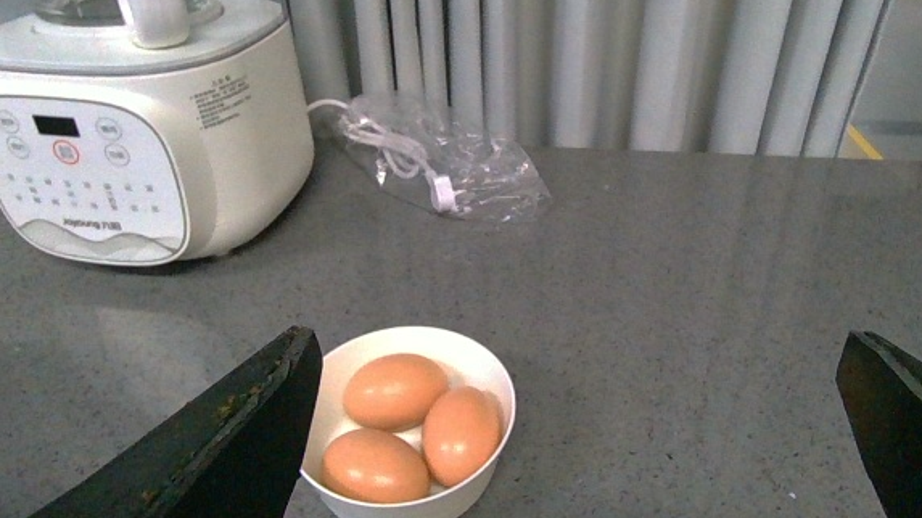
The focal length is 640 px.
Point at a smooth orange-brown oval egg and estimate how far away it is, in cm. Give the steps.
Position in the image: (370, 465)
Edges: (322, 466), (425, 466)
Size in pixels = 425 - 322 = 103 px
True size ≈ 5.1 cm
Distance from the camera = focal length · true size / size in pixels = 640 · 5.1 / 103 = 31.7 cm
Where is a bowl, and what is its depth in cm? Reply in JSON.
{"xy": [470, 364], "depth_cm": 37.7}
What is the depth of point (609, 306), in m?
0.48
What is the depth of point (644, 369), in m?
0.43
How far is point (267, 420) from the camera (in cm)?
8.4
